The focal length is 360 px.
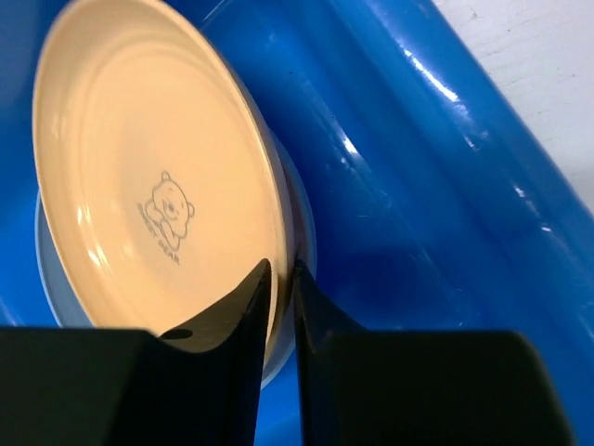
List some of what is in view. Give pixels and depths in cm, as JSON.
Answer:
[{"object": "pale blue-grey plate", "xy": [307, 243], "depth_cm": 18.5}, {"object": "bin", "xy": [418, 232], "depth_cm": 19.8}]

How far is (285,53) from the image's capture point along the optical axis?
0.207m

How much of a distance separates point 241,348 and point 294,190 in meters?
0.115

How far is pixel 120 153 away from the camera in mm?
204

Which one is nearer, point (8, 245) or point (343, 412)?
point (343, 412)

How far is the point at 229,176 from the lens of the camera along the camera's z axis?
0.167 meters

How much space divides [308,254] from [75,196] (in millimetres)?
157

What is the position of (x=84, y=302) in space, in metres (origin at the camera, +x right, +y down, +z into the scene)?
(-0.136, 0.047, 0.231)

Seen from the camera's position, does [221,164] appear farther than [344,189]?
No

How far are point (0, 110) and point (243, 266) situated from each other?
0.554 ft

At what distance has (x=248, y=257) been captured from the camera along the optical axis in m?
0.172

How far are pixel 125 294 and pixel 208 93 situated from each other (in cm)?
14.1

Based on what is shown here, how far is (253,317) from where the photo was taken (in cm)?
9.8

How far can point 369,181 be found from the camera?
203 mm

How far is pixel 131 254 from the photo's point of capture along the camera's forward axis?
223 millimetres

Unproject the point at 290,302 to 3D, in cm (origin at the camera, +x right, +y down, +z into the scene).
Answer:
(-0.3, 3.0, 14.7)

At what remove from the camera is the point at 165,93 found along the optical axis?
17.2 centimetres

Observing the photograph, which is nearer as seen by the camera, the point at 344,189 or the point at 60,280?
the point at 344,189
